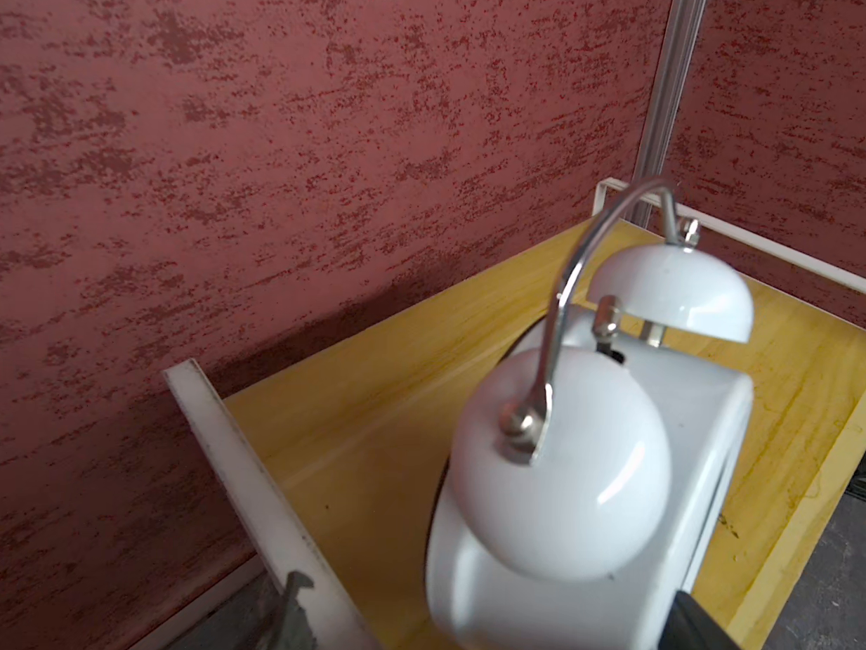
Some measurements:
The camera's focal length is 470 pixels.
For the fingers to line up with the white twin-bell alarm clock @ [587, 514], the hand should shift 1.6 cm right.
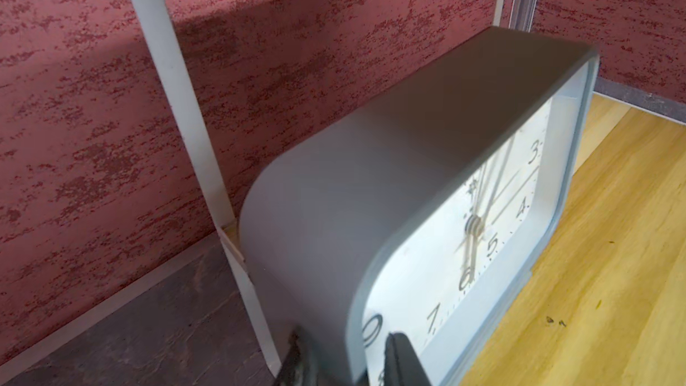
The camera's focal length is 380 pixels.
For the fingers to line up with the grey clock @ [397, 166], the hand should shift 1.2 cm right.
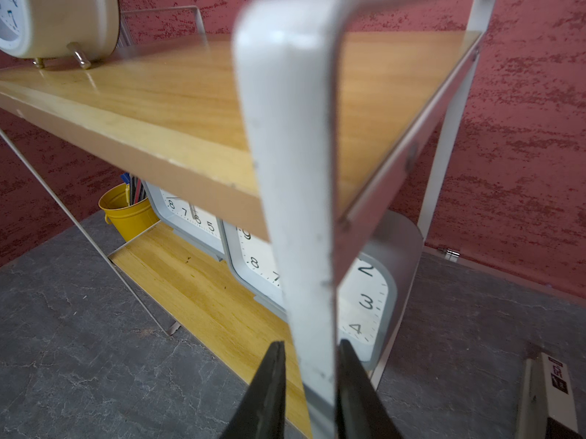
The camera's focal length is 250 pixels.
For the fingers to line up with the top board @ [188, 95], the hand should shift 4.8 cm left.
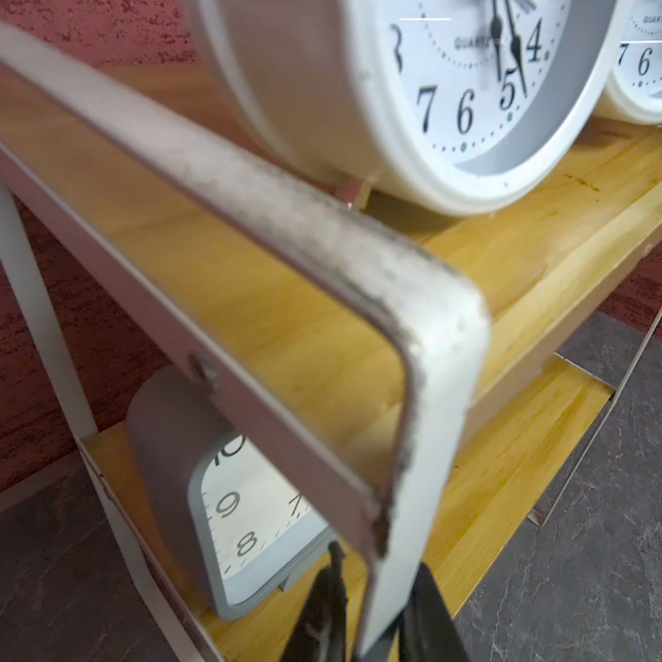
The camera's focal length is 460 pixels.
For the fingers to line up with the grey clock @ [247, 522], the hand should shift 4.8 cm left.
